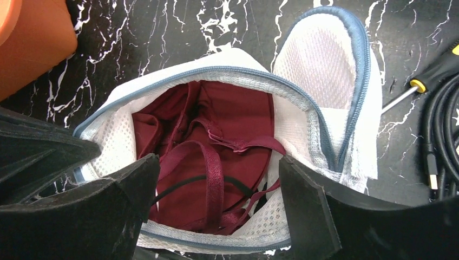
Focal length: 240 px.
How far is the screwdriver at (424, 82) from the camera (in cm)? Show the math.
Actual span ≈ 1.7 cm
Endpoints: (418, 75), (431, 90)
Span in the image = √((431 − 418)² + (90 − 75)²) = 20 px
Distance from the camera = focal length × actual span / span in the image = 240 × 1.7 / 20 = 20.4 cm
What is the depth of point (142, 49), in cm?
29.8
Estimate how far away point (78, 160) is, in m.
0.188
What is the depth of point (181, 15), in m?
0.287
